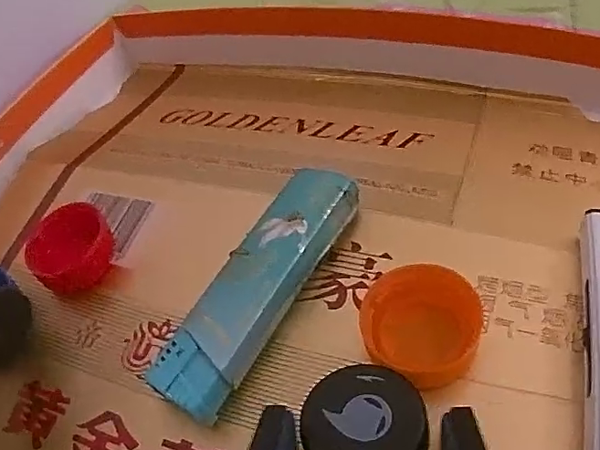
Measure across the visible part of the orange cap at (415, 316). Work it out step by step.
Physical span ≈ 3.1 cm
Edge pixels: (370, 289), (475, 353)
Apparent span = sqrt((475 - 370)^2 + (353 - 289)^2) = 123 px
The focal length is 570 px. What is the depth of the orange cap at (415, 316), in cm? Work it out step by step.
Depth = focal length * physical span / apparent span = 570 * 3.1 / 123 = 14.4 cm
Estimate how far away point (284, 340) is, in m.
0.150
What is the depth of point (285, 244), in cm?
15.4
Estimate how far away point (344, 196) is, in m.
0.164
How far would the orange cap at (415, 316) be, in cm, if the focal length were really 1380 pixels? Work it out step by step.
Depth = focal length * physical span / apparent span = 1380 * 3.1 / 123 = 34.8 cm
